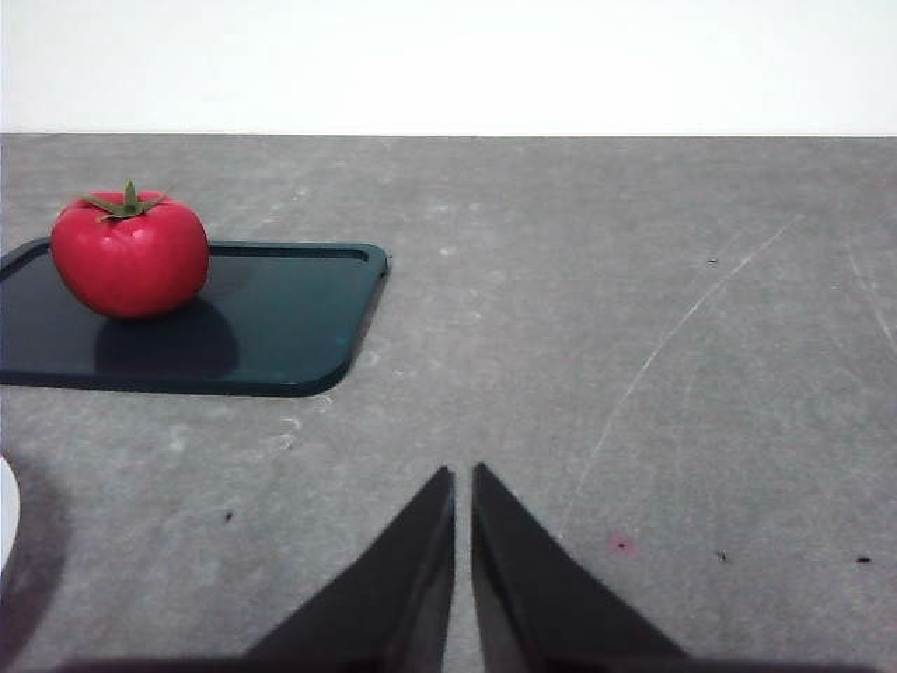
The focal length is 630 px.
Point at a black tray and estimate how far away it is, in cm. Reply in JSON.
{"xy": [275, 323], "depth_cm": 37.5}
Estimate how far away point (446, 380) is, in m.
0.334
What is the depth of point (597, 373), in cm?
33.8
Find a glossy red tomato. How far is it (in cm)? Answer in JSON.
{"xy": [129, 248], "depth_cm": 34.2}
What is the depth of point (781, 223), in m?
0.491
